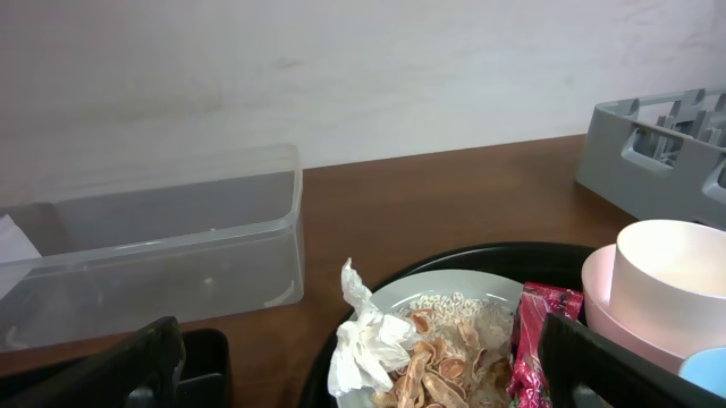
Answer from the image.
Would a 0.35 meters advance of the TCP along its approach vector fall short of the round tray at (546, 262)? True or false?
false
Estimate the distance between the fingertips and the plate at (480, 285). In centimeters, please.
My estimate: 25.5 centimeters.
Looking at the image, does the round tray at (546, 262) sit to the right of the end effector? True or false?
true
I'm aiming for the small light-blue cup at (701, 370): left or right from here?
The small light-blue cup at (701, 370)? right.
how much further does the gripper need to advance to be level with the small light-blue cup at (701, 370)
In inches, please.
Looks like 1.9 inches.
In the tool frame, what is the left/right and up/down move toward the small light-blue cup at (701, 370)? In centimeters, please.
Shift 15.9 centimeters right and 7.2 centimeters down.
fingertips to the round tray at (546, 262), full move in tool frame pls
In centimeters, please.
Move 17.7 centimeters right, 13.5 centimeters down and 22.5 centimeters forward.
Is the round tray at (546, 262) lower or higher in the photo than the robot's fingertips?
In the photo, the round tray at (546, 262) appears higher than the robot's fingertips.
